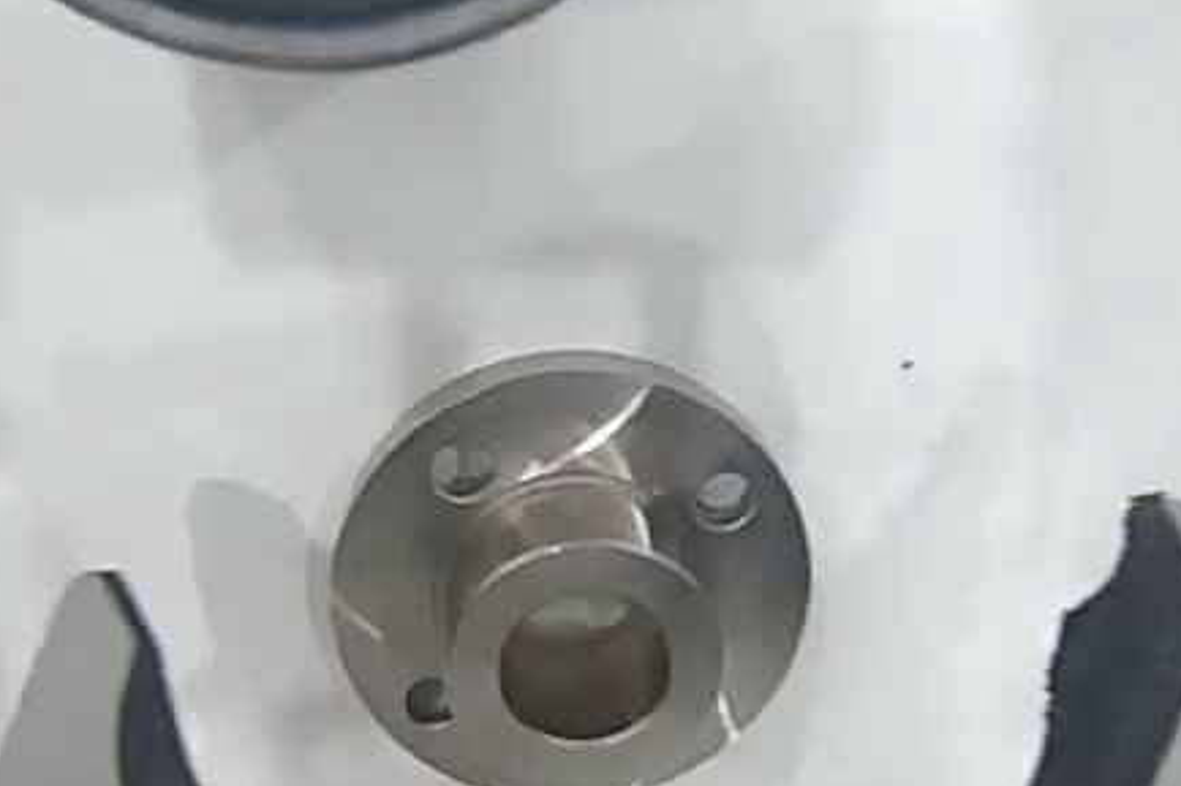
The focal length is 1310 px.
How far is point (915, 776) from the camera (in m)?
0.18
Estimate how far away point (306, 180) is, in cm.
13.7
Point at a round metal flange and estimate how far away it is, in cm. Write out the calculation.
Position in the image: (578, 561)
Edges: (330, 577), (809, 577)
Size in pixels = 809 − 330 = 479 px
True size ≈ 5.5 cm
Depth = focal length × true size / size in pixels = 1310 × 5.5 / 479 = 15.0 cm
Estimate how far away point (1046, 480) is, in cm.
15.8
